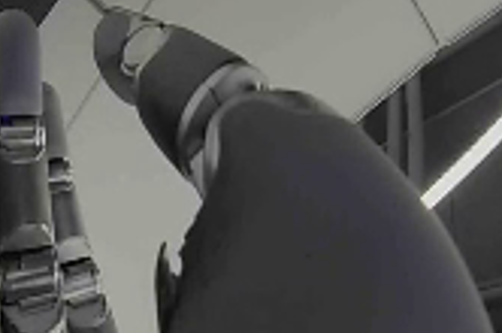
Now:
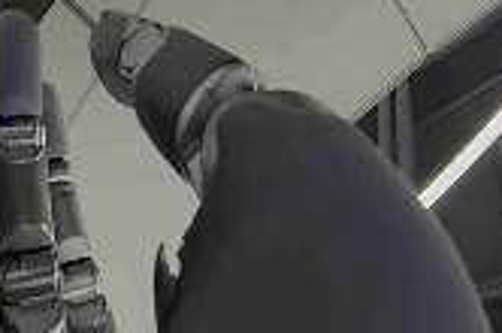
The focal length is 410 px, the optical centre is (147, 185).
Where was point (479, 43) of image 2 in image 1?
[491, 40]
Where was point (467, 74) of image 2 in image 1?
[478, 70]
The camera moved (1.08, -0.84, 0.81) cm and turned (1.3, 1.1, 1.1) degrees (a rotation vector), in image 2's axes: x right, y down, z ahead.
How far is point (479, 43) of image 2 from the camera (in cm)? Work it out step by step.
Match in image 1: (491, 40)
Lens distortion: too large to triangulate
Estimated depth ≈ 209.6 cm
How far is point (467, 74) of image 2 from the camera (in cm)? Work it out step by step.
Match in image 1: (478, 70)
Lens distortion: too large to triangulate
Estimated depth ≈ 212.7 cm
